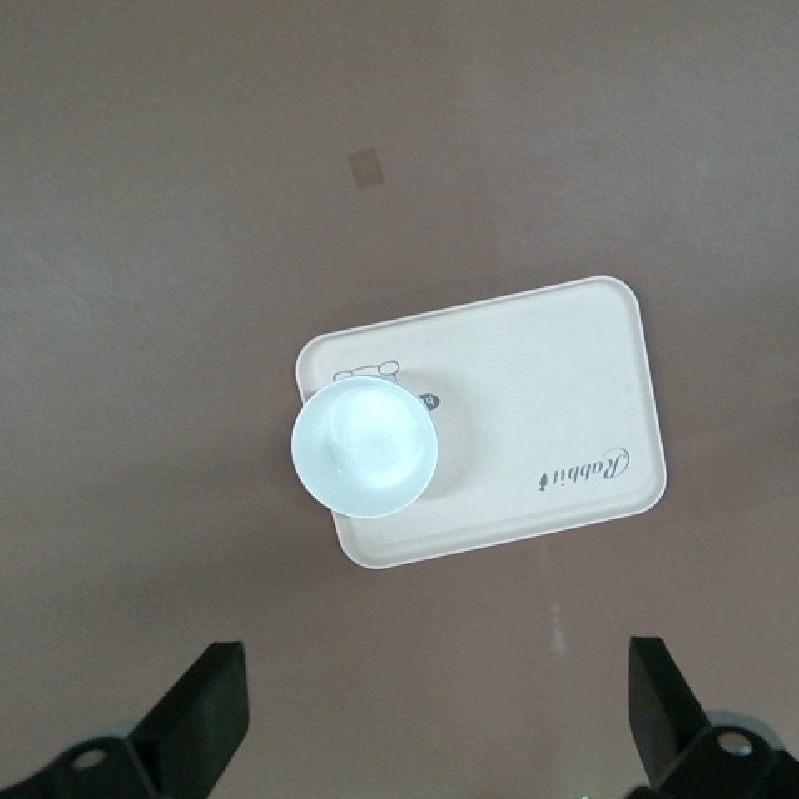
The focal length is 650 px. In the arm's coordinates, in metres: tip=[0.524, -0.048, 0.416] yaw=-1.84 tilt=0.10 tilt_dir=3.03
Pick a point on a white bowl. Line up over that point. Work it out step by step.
White bowl: pixel (363, 436)
Where the gripper would land: (462, 388)
Gap right in the picture ≈ -0.087 m
Gap up in the picture ≈ -0.038 m
Picture right, in the arm's axes = (cos(yaw), sin(yaw)) = (cos(-1.84), sin(-1.84)) = (-0.266, -0.964)
Picture up, in the arm's axes = (-sin(yaw), cos(yaw)) = (0.964, -0.266)
Move = gap right · picture right + gap up · picture up = -0.087 · (-0.266, -0.964) + (-0.038) · (0.964, -0.266) = (-0.013, 0.094) m
Target = tip + move = (0.524, -0.048) + (-0.013, 0.094) = (0.511, 0.046) m
Distance to move = √((-0.013)² + 0.094²) = 0.095 m
Lined up before moving (within 0.02 m)? 0.095 ≥ 0.02, so no
